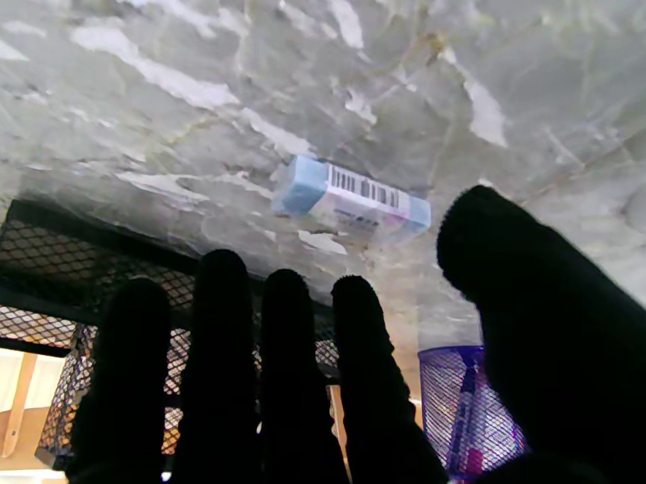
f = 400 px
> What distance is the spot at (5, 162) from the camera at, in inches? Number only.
5.1
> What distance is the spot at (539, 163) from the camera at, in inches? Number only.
4.6
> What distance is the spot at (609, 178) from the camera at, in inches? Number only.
4.8
